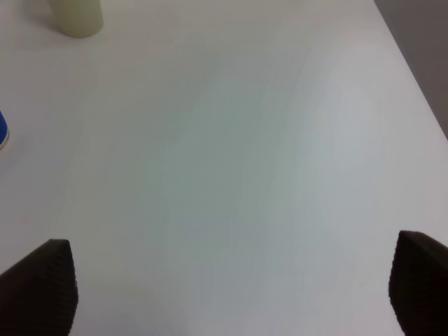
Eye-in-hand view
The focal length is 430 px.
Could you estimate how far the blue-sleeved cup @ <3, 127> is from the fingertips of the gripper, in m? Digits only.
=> 0.352
